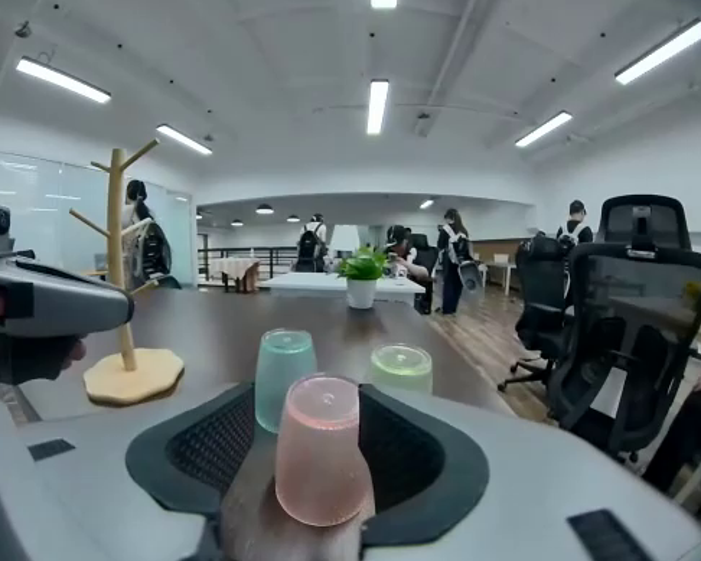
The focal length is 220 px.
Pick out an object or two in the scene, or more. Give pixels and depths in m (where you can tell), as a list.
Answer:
- teal cup [283, 375]: 0.191 m
- pink cup [322, 447]

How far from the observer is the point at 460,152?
422.9 centimetres

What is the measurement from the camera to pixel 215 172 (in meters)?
4.159

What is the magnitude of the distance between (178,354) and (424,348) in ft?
1.591

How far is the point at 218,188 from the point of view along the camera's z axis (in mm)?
4271

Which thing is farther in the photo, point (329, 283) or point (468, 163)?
point (468, 163)

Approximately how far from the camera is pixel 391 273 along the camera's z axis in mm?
1456

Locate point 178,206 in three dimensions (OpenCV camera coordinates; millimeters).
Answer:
(-3643, -1613, 3625)

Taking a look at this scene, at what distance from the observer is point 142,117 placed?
2138 millimetres

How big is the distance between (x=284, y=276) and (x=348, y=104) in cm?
353.7

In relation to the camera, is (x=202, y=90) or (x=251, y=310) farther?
(x=202, y=90)

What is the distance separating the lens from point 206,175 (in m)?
4.164

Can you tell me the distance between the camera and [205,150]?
113.27 inches

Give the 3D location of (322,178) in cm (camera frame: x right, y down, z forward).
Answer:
(-54.5, -218.0, 433.8)

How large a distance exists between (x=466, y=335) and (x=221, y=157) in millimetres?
5791

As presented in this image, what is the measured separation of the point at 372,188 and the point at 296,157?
176.5 cm

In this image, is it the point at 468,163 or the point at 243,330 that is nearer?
the point at 243,330

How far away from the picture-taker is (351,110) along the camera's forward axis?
3.390 m
